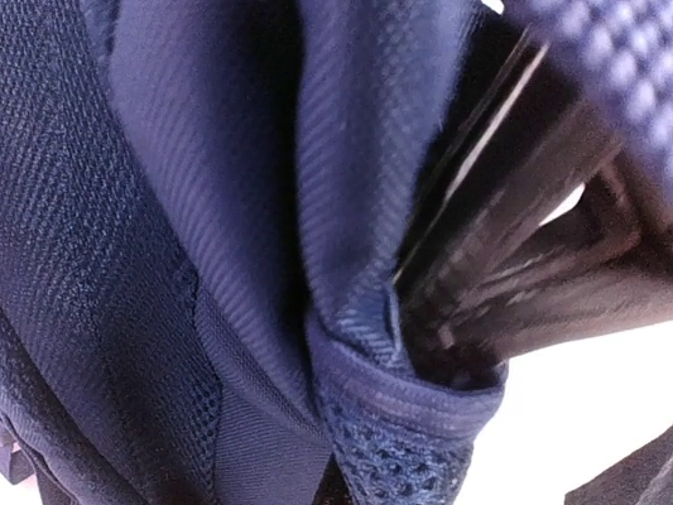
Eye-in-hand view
- How far off is the spot at <30, 395> from whoever took this picture? [centimeters] Answer in JSON.
- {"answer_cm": 8.8}
- distance from camera to the spot at <289, 341>? [centimeters] Answer in JSON.
- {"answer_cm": 7.4}
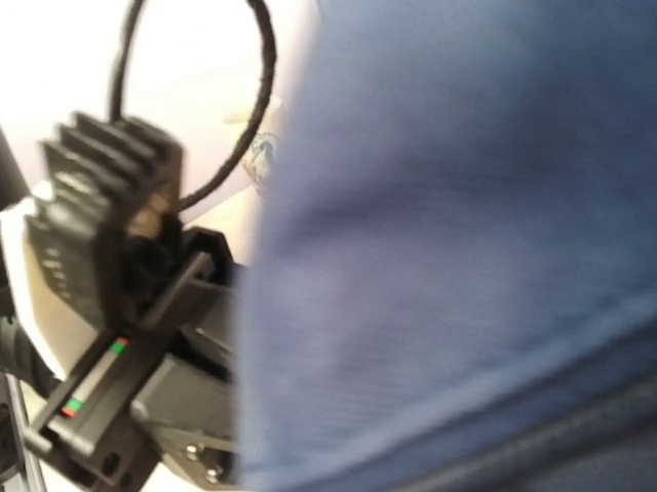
- How far off is the spot at <123, 402> from whoever took this picture? [centimeters] Answer in JSON.
- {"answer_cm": 14.5}
- distance from camera to the spot at <72, 159>? [centimeters] Answer in JSON.
- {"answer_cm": 10.1}
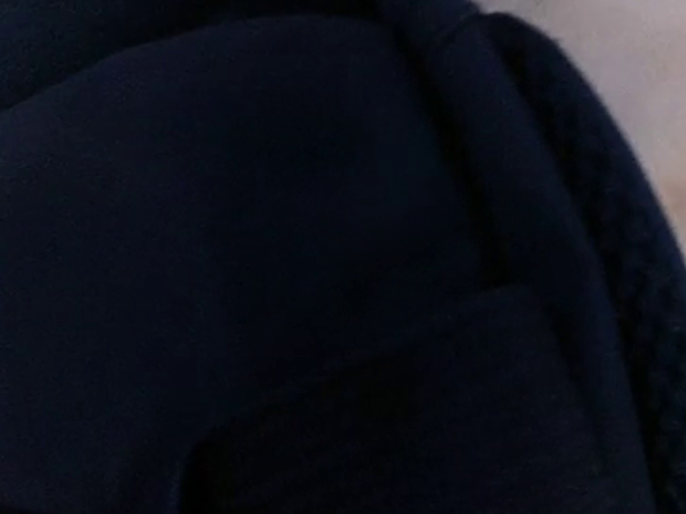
- How far off is the spot at <649, 36> from whoever took this picture? [centimeters] Answer in JSON.
- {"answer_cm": 10.8}
- distance from camera to the spot at <664, 89>? [centimeters] Answer in JSON.
- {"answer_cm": 10.8}
